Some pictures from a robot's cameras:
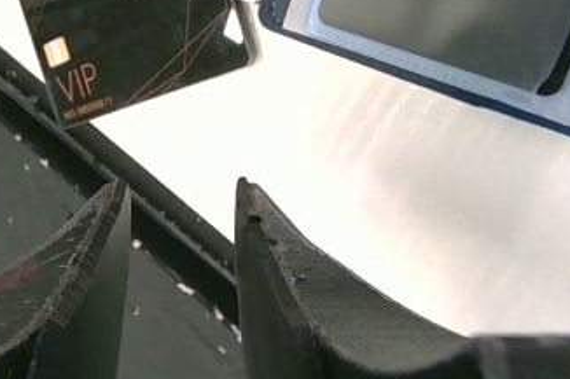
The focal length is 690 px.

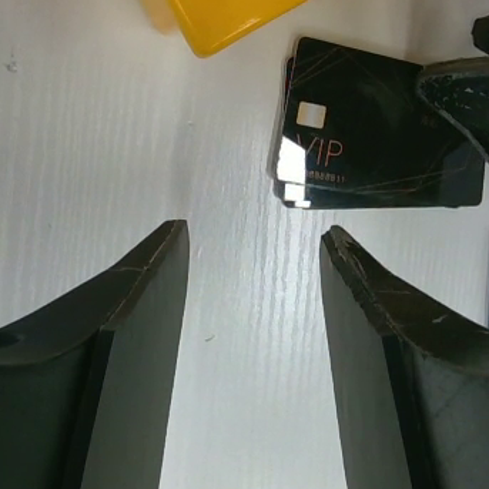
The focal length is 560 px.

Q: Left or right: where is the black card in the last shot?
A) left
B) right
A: B
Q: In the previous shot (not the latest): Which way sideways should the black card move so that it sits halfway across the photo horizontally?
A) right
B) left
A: A
